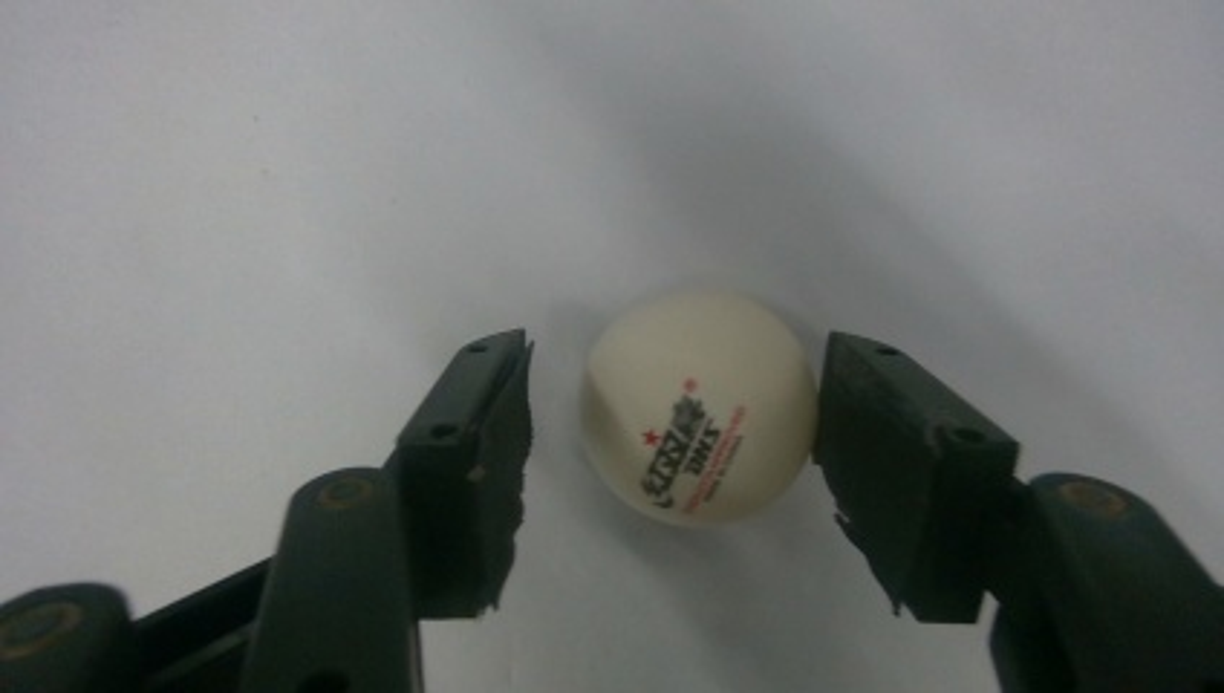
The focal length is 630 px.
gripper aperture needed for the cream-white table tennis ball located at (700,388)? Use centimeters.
3.5 centimeters
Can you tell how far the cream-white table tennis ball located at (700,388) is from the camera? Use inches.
3.4 inches
